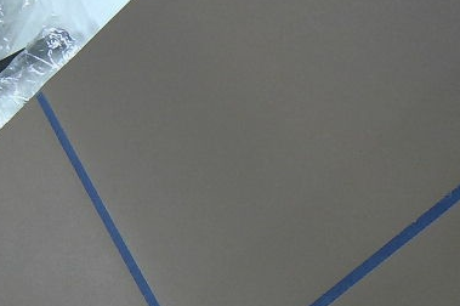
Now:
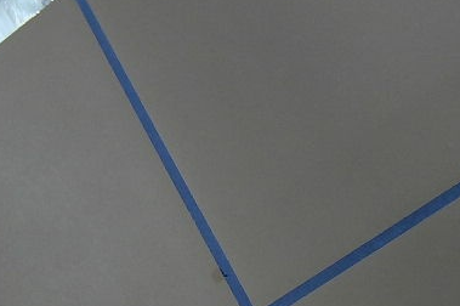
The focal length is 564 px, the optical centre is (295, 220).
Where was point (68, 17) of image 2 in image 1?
[35, 122]
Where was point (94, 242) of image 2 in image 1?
out of view
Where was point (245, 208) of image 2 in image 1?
[191, 288]
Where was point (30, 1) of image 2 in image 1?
[13, 104]
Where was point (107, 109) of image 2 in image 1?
[70, 204]
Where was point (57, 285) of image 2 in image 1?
out of view
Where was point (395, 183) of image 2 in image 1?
[321, 256]
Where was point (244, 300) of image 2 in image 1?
out of view
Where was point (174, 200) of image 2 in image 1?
[130, 285]
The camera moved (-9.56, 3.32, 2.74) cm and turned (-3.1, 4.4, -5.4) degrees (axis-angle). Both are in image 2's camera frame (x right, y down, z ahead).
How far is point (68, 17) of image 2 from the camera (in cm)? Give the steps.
Same point in image 1: (35, 122)
Lens distortion: small
Without the rotation = (35, 122) rotated by (3.1, -4.4, 5.4) degrees = (-11, 58)
Parallax in x = -11 - 68 = -79 px
Pixels from centre = -11 - 295 = -306 px
Depth = (focal length · move right - pixels from centre · move ahead) / parallax = (564 · (-9.56) - (-306) · 2.74) / (-79) = (-5391.84 - (-838.44)) / (-79) = -4553.4 / (-79) = 57.6 cm
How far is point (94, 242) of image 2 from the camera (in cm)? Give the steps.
Same point in image 1: out of view, so can't triangulate
Depth ≈ 51.5 cm
